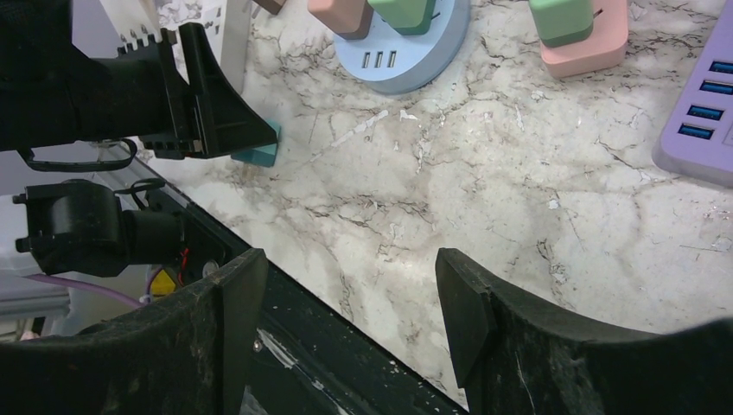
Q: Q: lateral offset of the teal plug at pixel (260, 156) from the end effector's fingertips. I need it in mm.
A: 99mm left, roughly.
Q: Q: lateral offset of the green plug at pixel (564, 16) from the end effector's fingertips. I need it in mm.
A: 107mm right, roughly.
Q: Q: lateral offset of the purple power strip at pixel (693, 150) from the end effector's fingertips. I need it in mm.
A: 162mm right, roughly.
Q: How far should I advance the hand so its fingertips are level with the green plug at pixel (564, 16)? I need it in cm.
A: Around 11.3cm forward.
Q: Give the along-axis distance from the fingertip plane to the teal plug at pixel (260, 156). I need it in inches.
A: Approx. 7.9in.
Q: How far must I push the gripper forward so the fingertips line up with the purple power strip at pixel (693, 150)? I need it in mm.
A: Roughly 52mm.
